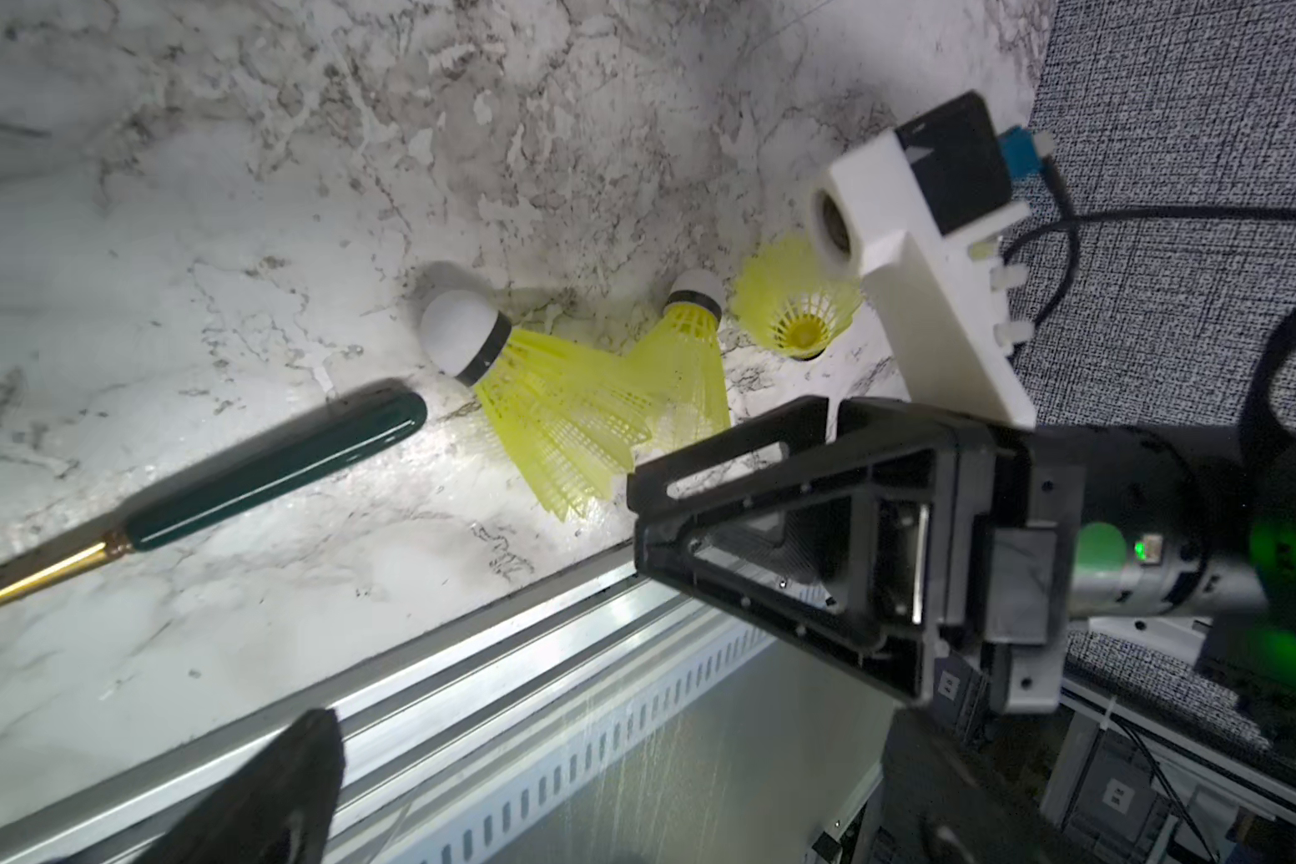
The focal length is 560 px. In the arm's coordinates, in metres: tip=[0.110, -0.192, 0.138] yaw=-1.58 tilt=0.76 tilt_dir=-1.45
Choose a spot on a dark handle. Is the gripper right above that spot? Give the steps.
Dark handle: at (382, 424)
Going straight down, the gripper lands at: (331, 473)
Error right in the picture: about 0.015 m
Error up in the picture: about 0.015 m
Picture right, in the arm's axes = (cos(yaw), sin(yaw)) = (cos(-1.58), sin(-1.58)) = (-0.009, -1.000)
Picture up, in the arm's axes = (-sin(yaw), cos(yaw)) = (1.000, -0.009)
Move = error right * picture right + error up * picture up = 0.015 * (-0.009, -1.000) + 0.015 * (1.000, -0.009) = (0.015, -0.015) m
New position = tip + move = (0.110, -0.192) + (0.015, -0.015) = (0.125, -0.207) m
Length of the move = sqrt(0.015^2 + (-0.015)^2) = 0.021 m
Lined up (within 0.02 m)? 0.021 >= 0.02, so no
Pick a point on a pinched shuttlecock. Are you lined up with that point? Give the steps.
Pinched shuttlecock: at (566, 403)
Going straight down, the gripper lands at: (331, 473)
Error right in the picture: about 0.064 m
Error up in the picture: about 0.018 m
Picture right, in the arm's axes = (cos(yaw), sin(yaw)) = (cos(-1.58), sin(-1.58)) = (-0.009, -1.000)
Picture up, in the arm's axes = (-sin(yaw), cos(yaw)) = (1.000, -0.009)
Move = error right * picture right + error up * picture up = 0.064 * (-0.009, -1.000) + 0.018 * (1.000, -0.009) = (0.017, -0.064) m
New position = tip + move = (0.110, -0.192) + (0.017, -0.064) = (0.127, -0.256) m
Length of the move = sqrt(0.017^2 + (-0.064)^2) = 0.066 m
Lined up (within 0.02 m)? 0.066 >= 0.02, so no
